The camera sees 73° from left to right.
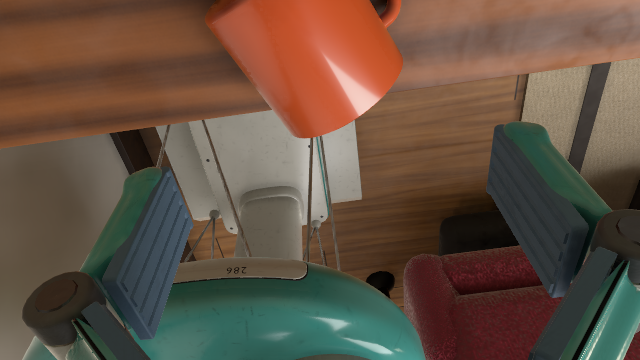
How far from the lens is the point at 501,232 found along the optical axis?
1.379 m

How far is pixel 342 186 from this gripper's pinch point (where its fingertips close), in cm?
109.9

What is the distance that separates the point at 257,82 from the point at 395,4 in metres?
0.125

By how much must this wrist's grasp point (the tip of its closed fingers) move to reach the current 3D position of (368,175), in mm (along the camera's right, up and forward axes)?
(153, 13, 1272)

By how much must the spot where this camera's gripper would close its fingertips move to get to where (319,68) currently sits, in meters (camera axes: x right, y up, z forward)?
(-0.004, 0.067, 0.127)

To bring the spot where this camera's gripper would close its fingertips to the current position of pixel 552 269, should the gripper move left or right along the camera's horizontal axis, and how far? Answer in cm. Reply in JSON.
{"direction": "right", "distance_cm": 5.0}

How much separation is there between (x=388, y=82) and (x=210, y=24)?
0.118 m

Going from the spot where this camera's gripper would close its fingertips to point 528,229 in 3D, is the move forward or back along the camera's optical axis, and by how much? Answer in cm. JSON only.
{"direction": "back", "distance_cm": 2.5}

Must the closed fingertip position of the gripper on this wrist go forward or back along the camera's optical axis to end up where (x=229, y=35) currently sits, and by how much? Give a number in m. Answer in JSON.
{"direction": "forward", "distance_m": 0.126}

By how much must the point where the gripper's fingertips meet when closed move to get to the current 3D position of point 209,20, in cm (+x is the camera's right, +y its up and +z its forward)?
(-7.2, 9.6, 12.9)

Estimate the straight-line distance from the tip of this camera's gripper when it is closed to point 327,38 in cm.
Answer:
14.6

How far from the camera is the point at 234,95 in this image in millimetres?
377

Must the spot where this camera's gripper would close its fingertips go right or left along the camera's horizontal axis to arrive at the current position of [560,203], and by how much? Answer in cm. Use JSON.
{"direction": "right", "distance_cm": 5.0}

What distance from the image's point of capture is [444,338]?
95.4cm

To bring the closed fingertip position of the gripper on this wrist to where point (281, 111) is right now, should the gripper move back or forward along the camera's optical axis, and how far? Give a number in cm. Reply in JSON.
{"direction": "forward", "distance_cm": 16.0}

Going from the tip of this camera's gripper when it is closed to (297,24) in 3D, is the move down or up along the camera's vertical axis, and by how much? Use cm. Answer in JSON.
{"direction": "up", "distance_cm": 8.8}

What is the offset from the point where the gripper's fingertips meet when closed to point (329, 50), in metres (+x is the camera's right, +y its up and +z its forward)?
(0.002, 0.076, 0.123)

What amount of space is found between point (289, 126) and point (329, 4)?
0.089 meters

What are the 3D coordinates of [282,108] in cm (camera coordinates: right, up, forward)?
(-2.5, 4.8, 29.2)

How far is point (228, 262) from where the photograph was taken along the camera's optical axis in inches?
19.42
